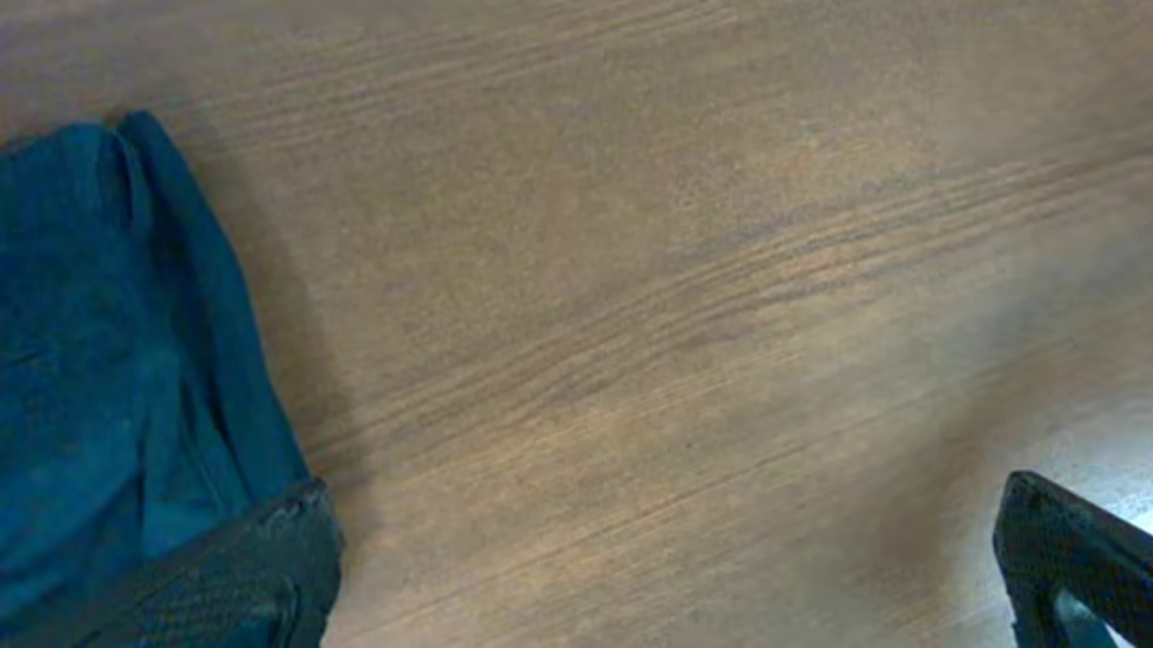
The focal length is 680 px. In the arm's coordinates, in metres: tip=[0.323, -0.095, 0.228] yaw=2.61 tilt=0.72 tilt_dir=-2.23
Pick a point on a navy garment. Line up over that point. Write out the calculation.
Navy garment: pixel (105, 376)
Going straight down, the gripper lands at: (611, 469)
Error right in the image: about -0.206 m
Error up in the image: about 0.034 m
Image right, in the arm's axes = (cos(yaw), sin(yaw)) = (cos(2.61), sin(2.61)) = (-0.862, 0.507)
Image up, in the arm's axes = (-sin(yaw), cos(yaw)) = (-0.507, -0.862)
Move = error right * image right + error up * image up = -0.206 * (-0.862, 0.507) + 0.034 * (-0.507, -0.862) = (0.160, -0.134) m
New position = tip + move = (0.323, -0.095) + (0.160, -0.134) = (0.483, -0.229) m
Length of the move = sqrt(0.160^2 + (-0.134)^2) = 0.209 m
Lined up before moving (within 0.02 m)? 0.209 >= 0.02, so no
